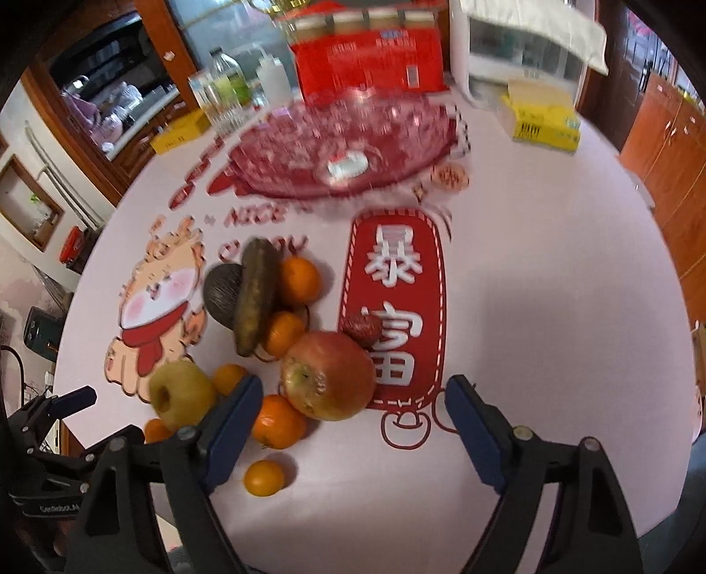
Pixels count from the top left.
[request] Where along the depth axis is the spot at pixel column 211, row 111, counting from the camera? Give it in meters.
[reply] Its depth is about 0.407 meters.
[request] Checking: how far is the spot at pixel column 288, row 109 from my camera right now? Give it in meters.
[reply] It's roughly 0.323 meters from the lens.
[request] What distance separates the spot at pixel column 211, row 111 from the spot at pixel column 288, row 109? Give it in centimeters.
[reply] Roughly 25.0 centimeters.
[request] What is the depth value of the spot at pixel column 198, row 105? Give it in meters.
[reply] Somewhere near 0.514 meters.
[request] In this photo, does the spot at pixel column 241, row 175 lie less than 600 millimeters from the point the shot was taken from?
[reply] Yes.
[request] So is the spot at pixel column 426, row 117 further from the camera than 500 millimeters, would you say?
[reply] No.
